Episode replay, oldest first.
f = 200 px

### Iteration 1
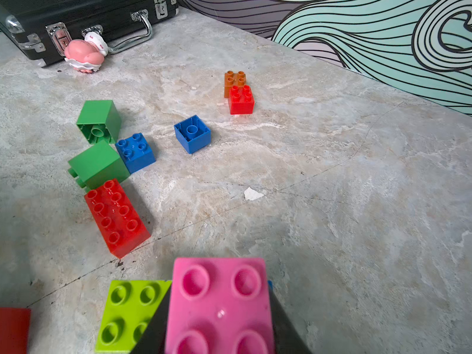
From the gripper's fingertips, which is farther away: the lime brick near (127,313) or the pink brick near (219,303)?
the lime brick

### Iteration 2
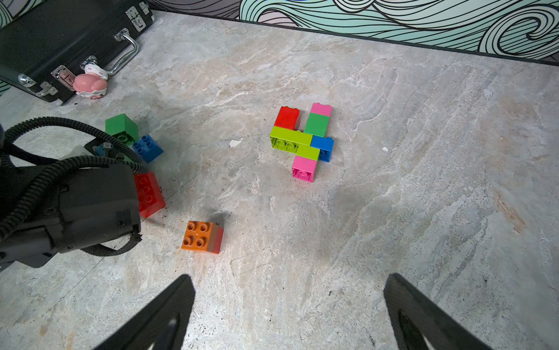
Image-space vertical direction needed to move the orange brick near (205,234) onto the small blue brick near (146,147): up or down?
up
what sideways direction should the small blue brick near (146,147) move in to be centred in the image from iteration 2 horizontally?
right
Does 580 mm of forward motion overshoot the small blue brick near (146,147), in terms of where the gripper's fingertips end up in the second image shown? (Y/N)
Y
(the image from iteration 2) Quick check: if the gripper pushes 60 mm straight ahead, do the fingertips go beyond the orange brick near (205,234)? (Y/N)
N
